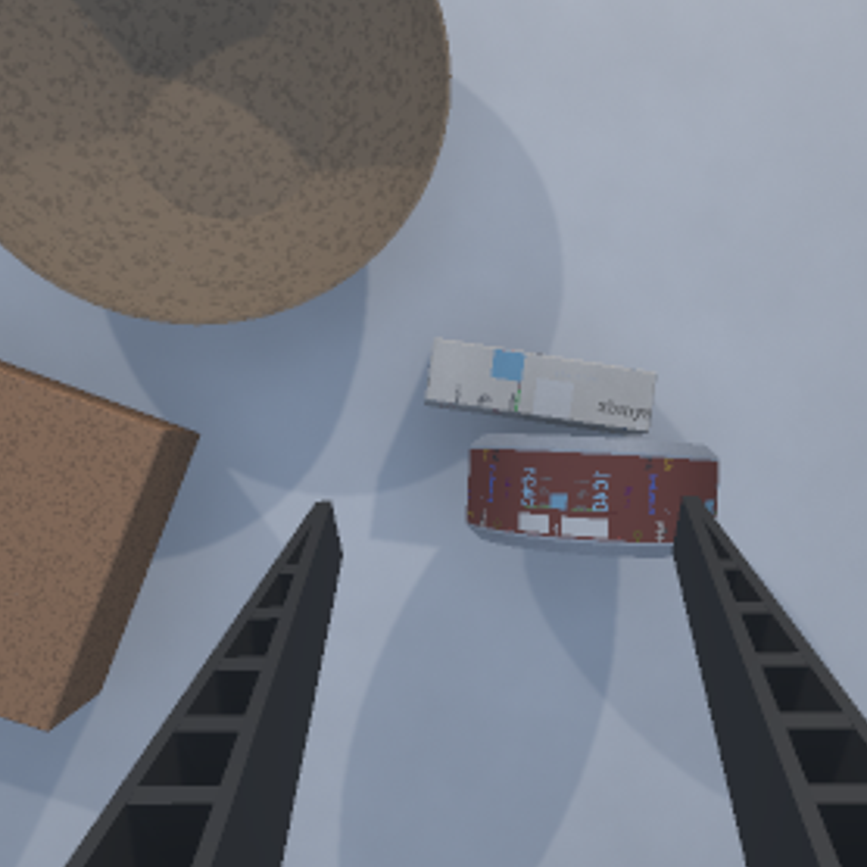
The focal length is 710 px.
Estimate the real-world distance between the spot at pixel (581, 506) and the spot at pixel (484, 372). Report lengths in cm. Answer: About 8 centimetres
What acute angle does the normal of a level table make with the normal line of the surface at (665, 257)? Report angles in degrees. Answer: About 0 deg
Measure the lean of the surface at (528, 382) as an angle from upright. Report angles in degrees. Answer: About 90 deg
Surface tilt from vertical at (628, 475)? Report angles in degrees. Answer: About 89 deg
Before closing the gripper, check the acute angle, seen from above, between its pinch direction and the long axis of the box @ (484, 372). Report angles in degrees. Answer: About 9 deg
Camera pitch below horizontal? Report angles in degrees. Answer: About 88 deg
